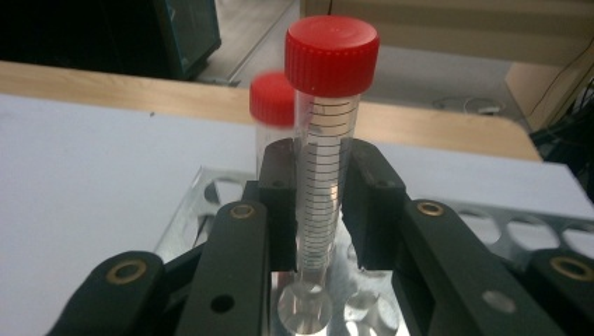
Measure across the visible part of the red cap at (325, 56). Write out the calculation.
True size: about 1.7 cm
Edges: (286, 56), (376, 56)
Size in pixels = 376 - 286 = 90 px
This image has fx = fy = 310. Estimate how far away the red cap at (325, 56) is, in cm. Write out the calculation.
Depth = focal length * true size / size in pixels = 310 * 1.7 / 90 = 5.9 cm
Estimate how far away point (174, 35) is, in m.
1.39
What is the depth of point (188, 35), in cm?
153.1
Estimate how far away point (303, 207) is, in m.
0.09
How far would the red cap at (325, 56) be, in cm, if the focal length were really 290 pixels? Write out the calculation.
Depth = focal length * true size / size in pixels = 290 * 1.7 / 90 = 5.5 cm
